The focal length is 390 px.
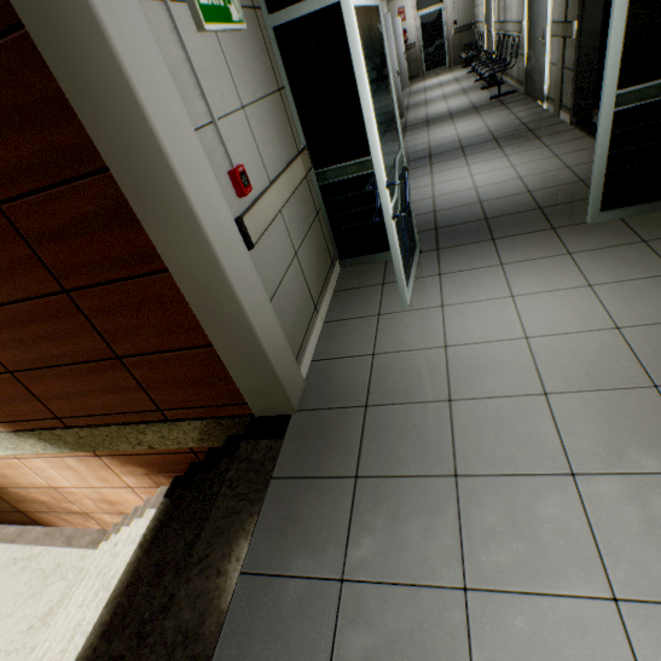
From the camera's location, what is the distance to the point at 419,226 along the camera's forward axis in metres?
4.35

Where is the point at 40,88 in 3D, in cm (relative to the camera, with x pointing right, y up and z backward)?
(-115, 95, -160)

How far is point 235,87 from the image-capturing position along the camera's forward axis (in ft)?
7.79

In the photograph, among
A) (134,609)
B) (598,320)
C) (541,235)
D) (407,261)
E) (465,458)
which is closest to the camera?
(465,458)

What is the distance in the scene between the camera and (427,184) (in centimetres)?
544

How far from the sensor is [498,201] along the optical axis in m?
4.31

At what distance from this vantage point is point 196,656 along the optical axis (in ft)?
4.94

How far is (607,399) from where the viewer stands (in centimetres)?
194

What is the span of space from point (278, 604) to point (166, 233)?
173 centimetres

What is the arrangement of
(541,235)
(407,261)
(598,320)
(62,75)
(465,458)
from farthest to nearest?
1. (541,235)
2. (407,261)
3. (598,320)
4. (465,458)
5. (62,75)

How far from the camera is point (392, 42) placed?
9110 millimetres

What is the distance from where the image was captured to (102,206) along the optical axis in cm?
187

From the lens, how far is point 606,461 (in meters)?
1.69

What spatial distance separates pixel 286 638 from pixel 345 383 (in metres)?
1.45

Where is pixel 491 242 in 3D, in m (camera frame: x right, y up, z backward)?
(1.49, 0.80, -3.61)

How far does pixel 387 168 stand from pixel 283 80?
1197mm

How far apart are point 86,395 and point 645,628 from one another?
130 inches

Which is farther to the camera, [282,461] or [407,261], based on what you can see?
[407,261]

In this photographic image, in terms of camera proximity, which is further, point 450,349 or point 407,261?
point 407,261

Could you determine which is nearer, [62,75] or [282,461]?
[62,75]

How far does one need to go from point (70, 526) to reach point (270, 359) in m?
4.16

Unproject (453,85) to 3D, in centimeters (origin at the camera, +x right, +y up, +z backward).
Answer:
(374, 739, -1215)

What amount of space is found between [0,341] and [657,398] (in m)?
3.90
